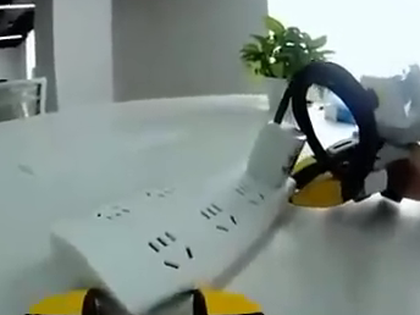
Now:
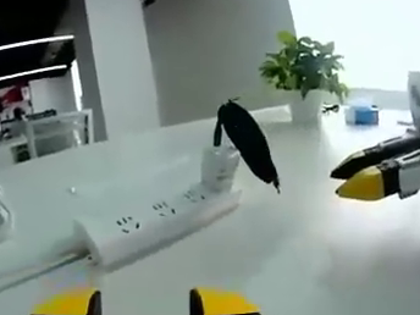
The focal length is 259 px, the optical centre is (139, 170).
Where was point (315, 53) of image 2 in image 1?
[303, 45]
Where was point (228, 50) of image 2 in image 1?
[194, 34]
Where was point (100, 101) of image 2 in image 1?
[54, 74]
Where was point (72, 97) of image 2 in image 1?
[24, 68]
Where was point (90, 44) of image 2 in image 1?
[52, 15]
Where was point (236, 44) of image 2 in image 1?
[203, 29]
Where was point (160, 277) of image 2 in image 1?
out of view
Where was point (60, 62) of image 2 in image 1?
[16, 32]
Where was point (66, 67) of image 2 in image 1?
[21, 38]
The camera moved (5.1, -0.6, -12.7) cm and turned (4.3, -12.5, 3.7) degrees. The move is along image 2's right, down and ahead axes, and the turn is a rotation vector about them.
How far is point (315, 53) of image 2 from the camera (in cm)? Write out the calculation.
In image 1: (303, 45)
Lens distortion: too large to triangulate
Depth by eye ≈ 73.3 cm
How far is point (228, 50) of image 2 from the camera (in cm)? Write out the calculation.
In image 1: (194, 34)
Lens distortion: too large to triangulate
Depth by eye ≈ 264.4 cm
